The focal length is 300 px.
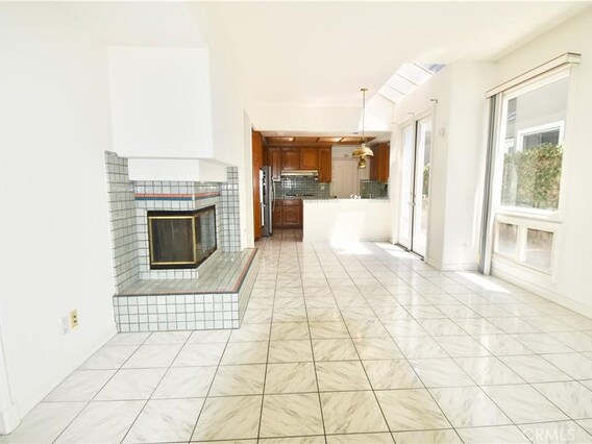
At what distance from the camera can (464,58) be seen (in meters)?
3.68

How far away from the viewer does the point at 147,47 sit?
2.34m

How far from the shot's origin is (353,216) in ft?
20.7

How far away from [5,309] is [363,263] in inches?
156

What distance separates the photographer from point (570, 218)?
2749mm

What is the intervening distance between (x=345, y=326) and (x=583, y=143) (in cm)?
273

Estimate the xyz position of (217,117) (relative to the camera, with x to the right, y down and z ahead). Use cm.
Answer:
(-67, -90, 259)

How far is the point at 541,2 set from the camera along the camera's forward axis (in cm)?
249

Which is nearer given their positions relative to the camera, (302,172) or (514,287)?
(514,287)

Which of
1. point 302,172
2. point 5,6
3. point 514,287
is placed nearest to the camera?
point 5,6

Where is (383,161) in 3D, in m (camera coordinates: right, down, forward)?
(2.23, -1.56, 7.54)

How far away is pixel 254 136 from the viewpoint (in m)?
6.00

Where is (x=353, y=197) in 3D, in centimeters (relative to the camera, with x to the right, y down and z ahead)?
(134, -56, 682)

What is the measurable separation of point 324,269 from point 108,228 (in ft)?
8.99

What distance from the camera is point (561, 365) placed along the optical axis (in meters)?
1.92

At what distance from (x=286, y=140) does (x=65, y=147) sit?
5788mm

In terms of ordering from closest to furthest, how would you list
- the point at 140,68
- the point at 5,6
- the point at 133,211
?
the point at 5,6
the point at 140,68
the point at 133,211

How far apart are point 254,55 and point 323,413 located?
12.3 ft

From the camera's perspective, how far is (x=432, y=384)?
1.75 metres

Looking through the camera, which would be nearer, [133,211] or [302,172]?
[133,211]

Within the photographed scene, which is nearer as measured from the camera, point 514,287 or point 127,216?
point 127,216

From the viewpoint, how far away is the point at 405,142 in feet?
18.5

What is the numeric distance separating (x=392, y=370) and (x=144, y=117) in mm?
2583
